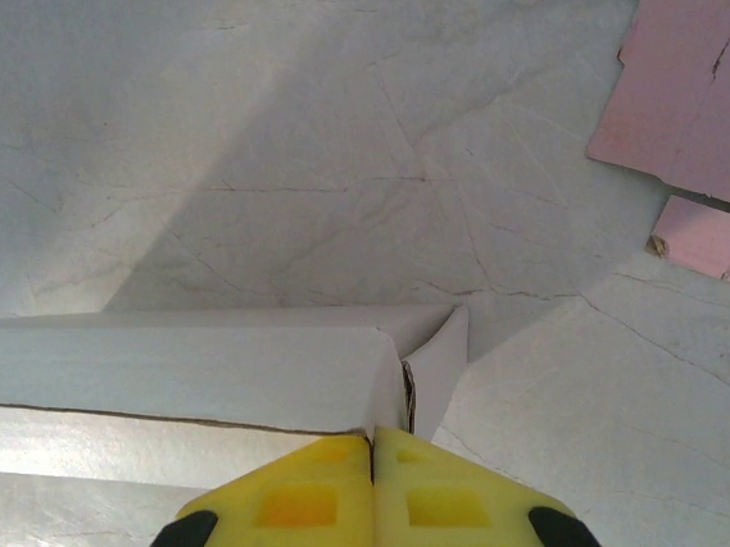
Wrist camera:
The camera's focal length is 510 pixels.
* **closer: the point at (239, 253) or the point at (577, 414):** the point at (577, 414)
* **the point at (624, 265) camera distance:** 20.3 centimeters
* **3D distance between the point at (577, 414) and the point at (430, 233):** 9.9 centimeters
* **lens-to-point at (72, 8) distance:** 27.3 centimeters
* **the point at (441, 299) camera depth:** 22.5 centimeters
